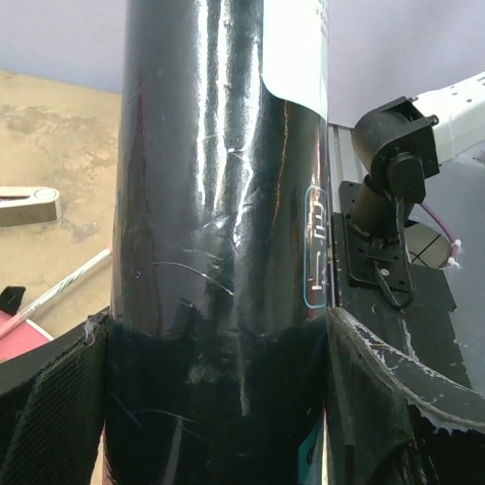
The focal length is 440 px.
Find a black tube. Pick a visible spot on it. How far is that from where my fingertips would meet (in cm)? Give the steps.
Where the fingertips would meet: at (229, 318), depth ≈ 14.8 cm
Black tube: at (217, 368), depth ≈ 10.2 cm
Forward = object depth − fingertip depth = 10.2 − 14.8 = -4.6 cm
Right of the fingertips ≈ 0.0 cm
Down from the fingertips ≈ 0.4 cm
Straight-line distance = √(forward² + right² + down²) = √((-4.6)² + 0.0² + 0.4²) = 4.6 cm
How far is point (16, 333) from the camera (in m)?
0.32
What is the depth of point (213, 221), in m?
0.10
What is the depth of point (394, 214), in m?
0.46
